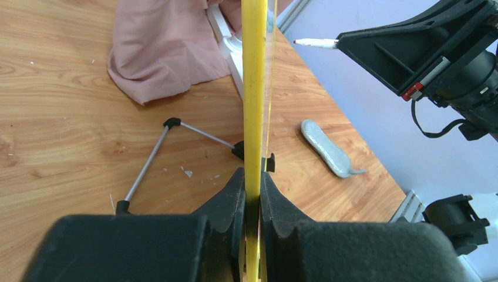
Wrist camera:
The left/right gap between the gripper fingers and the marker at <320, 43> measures seven centimetres to the right.
